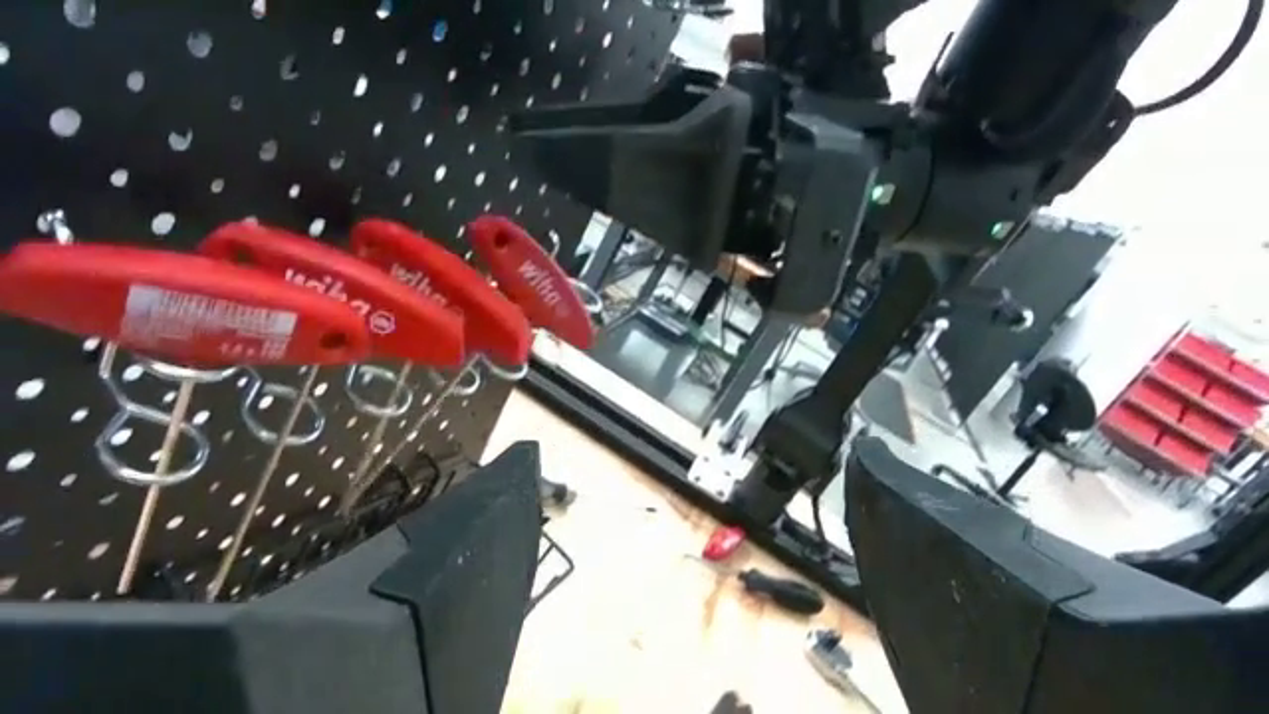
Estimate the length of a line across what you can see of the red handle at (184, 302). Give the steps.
Physical span ≈ 2.5 cm
Opposite edges: (170, 358), (197, 256)
Apparent span = sqrt((197 - 170)^2 + (358 - 256)^2) = 106 px
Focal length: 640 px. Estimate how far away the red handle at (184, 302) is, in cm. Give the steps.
Distance from the camera = focal length * physical span / apparent span = 640 * 2.5 / 106 = 15.1 cm
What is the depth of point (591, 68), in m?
0.297
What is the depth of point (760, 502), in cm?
69.3
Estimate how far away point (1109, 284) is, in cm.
457.6
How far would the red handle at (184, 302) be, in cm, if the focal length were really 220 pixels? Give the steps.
Distance from the camera = focal length * physical span / apparent span = 220 * 2.5 / 106 = 5.2 cm
